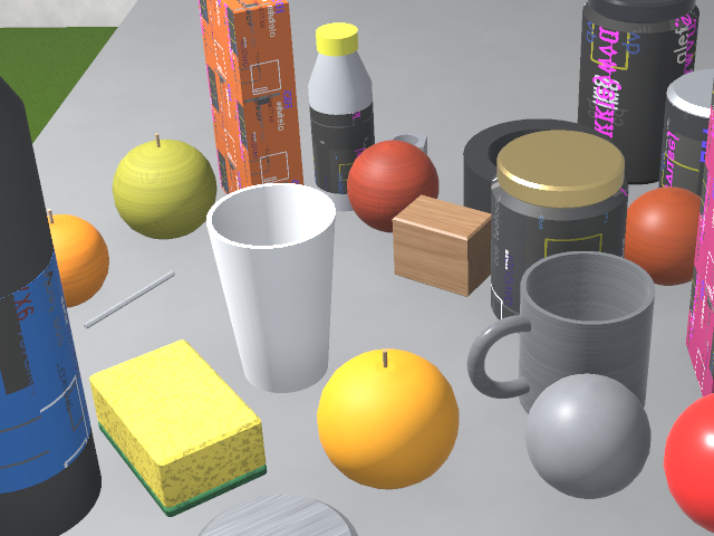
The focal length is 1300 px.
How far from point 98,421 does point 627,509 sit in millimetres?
311

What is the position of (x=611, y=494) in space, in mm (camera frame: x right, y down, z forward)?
(135, 119, 687)

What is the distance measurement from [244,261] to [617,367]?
218mm

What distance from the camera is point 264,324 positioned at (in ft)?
2.51

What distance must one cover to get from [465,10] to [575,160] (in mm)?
549

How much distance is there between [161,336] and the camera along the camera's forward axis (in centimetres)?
85.6

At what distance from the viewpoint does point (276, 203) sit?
0.80 m

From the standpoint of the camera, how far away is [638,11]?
3.004 feet

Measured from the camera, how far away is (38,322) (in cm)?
64.2

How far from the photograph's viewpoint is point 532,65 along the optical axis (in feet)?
3.89

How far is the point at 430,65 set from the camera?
119.8cm

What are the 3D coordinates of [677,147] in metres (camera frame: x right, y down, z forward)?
(0.216, -0.081, 0.877)

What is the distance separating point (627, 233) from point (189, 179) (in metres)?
0.31

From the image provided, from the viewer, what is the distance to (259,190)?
2.592 ft

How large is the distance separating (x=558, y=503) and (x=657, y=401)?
0.11 metres

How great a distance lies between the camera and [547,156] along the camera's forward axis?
0.80 meters

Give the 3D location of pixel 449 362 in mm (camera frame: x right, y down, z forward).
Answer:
(58, 59, 816)
